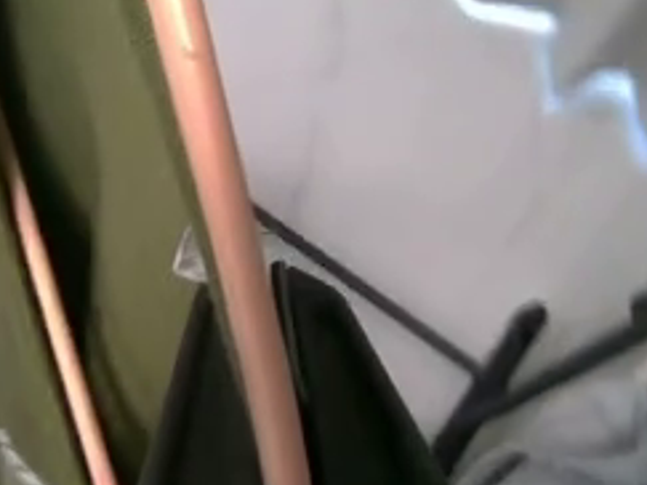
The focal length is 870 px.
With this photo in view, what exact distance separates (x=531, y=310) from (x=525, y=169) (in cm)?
22.7

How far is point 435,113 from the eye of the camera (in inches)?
53.01

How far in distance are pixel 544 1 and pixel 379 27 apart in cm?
24.3

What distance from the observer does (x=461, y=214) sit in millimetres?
1294

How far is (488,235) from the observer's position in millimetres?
1289

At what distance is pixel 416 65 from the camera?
1371 mm

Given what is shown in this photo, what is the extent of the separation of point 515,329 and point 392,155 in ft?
1.000

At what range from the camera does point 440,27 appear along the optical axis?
4.599 ft

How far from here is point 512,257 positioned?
128.3 centimetres

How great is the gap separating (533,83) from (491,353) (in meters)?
0.439

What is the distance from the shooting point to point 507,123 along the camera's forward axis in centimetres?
136.4

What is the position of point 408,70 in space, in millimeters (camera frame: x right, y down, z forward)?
(122, -258, 1365)

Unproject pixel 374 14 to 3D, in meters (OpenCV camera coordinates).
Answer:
(0.071, -0.349, 1.389)

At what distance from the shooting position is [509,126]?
1363 mm

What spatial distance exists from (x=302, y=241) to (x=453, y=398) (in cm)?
29.7

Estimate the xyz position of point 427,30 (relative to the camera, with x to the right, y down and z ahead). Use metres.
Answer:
(0.152, -0.323, 1.396)

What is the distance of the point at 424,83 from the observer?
1.362 m
